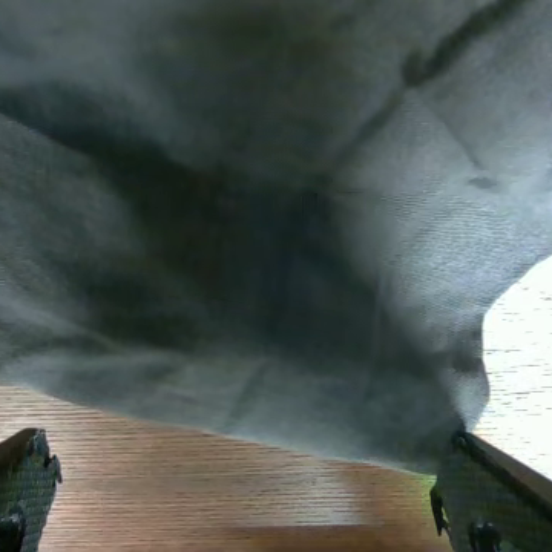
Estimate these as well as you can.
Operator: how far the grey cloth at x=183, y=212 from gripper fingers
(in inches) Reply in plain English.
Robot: Straight-line range from the fingertips to the grey cloth at x=183, y=212: 1.9 in.
